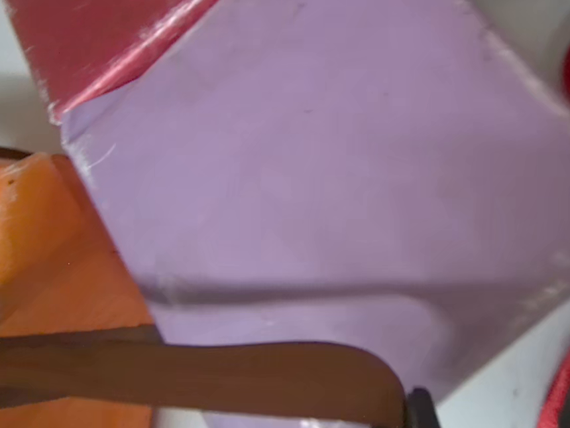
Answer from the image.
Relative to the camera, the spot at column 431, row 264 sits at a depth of 115 mm.
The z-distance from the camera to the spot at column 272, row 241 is 136 mm.
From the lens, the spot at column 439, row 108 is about 117 mm away.
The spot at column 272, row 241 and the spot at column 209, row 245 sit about 21 mm from each other.
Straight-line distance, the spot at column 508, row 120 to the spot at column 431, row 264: 42 mm.
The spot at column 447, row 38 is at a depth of 118 mm.
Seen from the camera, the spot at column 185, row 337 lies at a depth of 147 mm.
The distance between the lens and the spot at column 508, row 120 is 108 mm.
